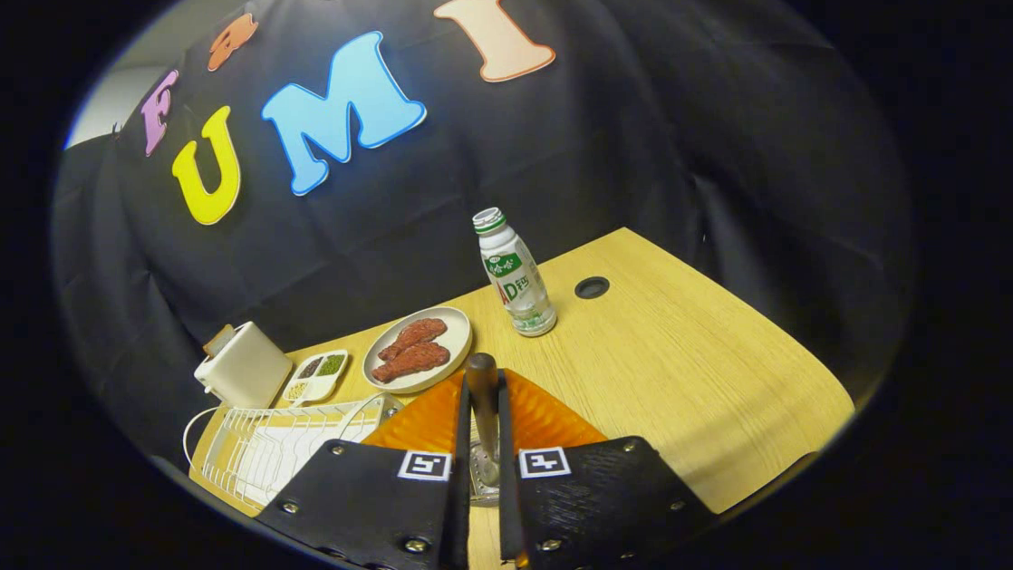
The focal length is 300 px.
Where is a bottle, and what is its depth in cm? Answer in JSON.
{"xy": [516, 272], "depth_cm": 32.9}
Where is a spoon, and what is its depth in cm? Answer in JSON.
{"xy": [483, 411], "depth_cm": 11.9}
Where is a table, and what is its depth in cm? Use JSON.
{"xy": [695, 371], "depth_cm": 20.9}
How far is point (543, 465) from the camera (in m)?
0.061
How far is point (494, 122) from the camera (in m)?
0.504
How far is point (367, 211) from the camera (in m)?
0.550
